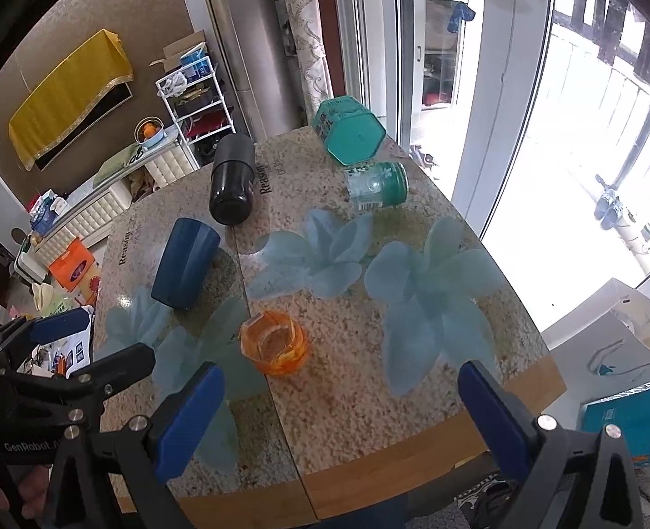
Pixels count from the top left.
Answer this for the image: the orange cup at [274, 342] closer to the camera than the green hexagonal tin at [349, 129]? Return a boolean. True
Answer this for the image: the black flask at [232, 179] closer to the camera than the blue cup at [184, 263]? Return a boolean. False
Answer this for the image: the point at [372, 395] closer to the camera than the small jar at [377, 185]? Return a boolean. True
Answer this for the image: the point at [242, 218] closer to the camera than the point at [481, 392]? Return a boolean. False
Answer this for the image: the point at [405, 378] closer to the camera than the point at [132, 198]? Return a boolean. True
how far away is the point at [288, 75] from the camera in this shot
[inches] 54.7
